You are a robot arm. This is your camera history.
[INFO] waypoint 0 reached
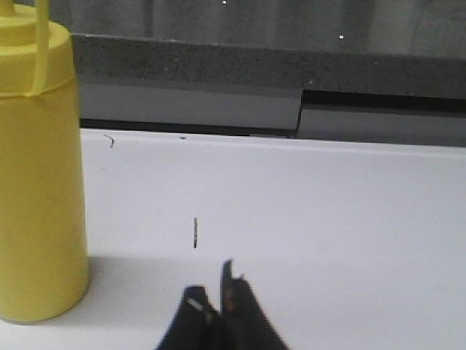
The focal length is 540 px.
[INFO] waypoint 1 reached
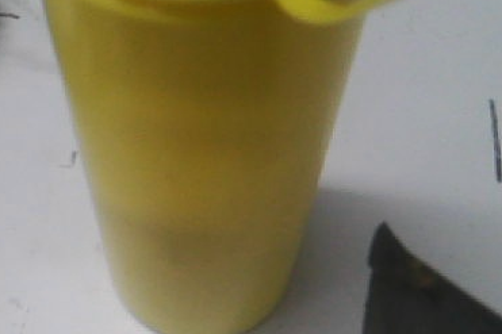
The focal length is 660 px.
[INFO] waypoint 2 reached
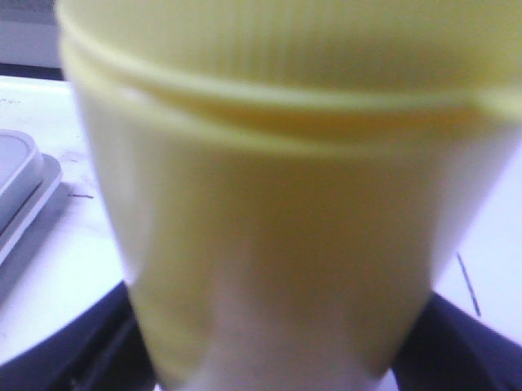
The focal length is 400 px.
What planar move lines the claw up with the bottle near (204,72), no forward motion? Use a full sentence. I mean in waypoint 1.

To line the gripper up with the bottle near (204,72), it should move 0.5 centimeters right and 4.1 centimeters up.

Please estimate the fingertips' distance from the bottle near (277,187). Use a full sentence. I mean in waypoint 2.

The straight-line distance between the gripper tips and the bottle near (277,187) is 4.9 centimeters.

